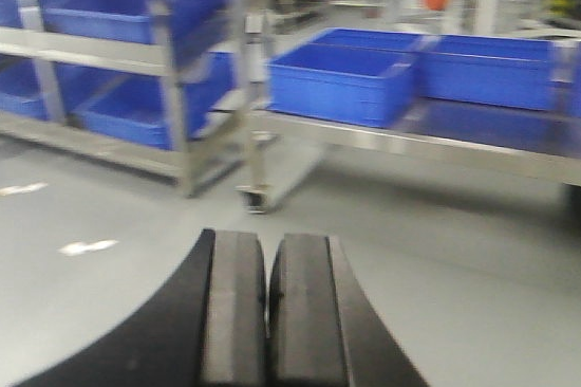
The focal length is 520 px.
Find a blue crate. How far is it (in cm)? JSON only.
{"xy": [348, 85], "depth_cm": 153.1}
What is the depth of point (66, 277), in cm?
156.1
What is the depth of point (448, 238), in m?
1.639
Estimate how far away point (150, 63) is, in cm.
175.0
